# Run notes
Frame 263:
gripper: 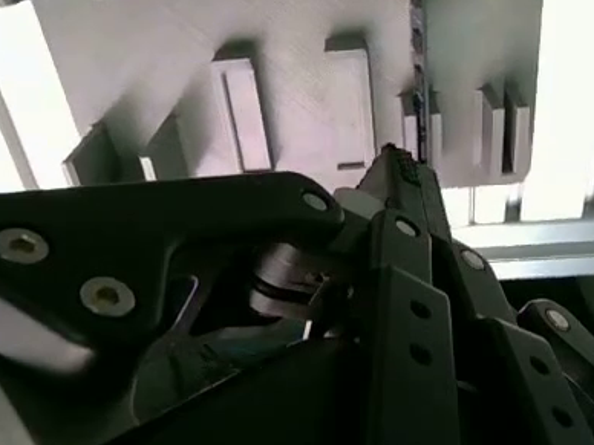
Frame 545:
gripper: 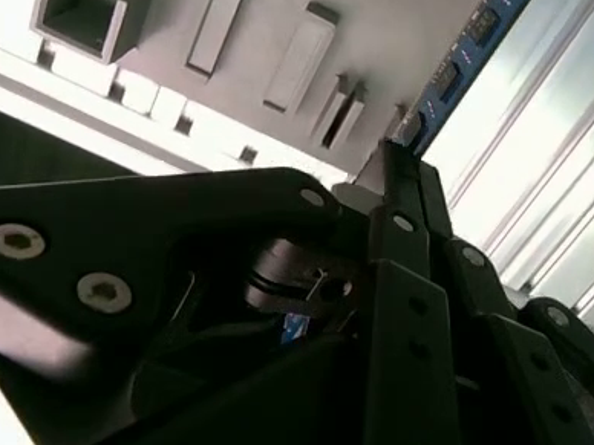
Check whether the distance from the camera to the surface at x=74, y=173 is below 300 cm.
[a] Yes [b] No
a
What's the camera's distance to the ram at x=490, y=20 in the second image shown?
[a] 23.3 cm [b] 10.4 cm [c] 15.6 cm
c
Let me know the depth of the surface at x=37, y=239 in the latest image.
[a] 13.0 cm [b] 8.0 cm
b
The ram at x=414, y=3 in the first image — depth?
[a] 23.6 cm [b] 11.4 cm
a
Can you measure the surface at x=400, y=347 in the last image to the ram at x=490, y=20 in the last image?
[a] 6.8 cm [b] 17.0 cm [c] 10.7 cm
c
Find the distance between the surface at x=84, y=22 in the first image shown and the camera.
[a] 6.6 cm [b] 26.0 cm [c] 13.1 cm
b
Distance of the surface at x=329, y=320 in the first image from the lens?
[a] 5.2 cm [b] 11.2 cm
b
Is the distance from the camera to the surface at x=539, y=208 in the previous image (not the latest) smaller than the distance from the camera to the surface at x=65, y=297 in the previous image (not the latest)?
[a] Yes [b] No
b
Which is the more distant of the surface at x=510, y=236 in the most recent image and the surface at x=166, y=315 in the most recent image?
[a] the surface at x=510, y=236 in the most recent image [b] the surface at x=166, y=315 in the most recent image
a
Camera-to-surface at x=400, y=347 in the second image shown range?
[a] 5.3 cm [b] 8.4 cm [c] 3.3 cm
b
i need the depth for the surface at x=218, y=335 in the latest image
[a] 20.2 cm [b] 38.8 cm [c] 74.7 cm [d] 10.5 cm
d
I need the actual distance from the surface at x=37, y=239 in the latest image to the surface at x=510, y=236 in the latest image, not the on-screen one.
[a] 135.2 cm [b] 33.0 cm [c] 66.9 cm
b
